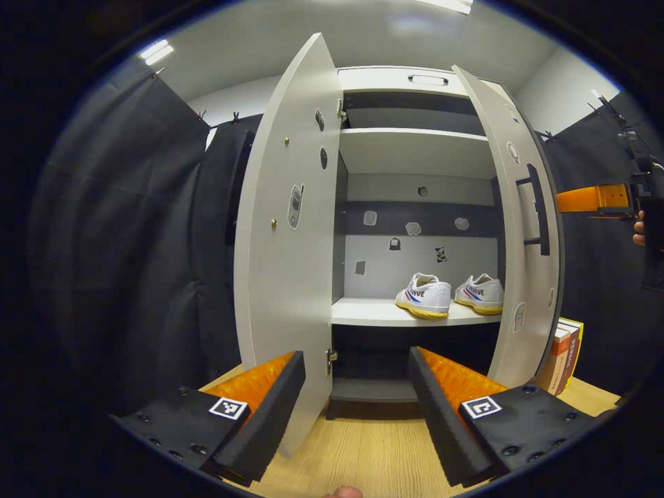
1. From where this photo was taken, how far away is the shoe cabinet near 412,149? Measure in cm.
Estimated at 48 centimeters.
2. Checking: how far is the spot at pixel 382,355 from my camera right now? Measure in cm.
Its depth is about 59 centimeters.
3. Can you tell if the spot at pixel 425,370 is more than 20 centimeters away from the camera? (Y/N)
N
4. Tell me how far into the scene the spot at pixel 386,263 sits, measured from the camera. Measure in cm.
It's 64 centimeters away.
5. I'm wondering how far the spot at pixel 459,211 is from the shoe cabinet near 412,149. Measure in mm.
That's roughly 287 millimeters.
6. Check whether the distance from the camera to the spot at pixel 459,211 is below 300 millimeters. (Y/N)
N
